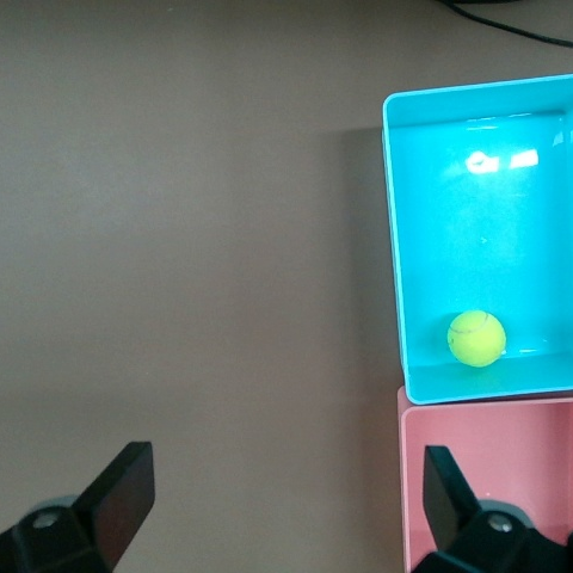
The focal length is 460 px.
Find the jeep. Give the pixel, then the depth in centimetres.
I can't see the jeep here.
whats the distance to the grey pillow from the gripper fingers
I don't see any grey pillow in this image.
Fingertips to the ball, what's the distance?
It measures 42.7 centimetres.
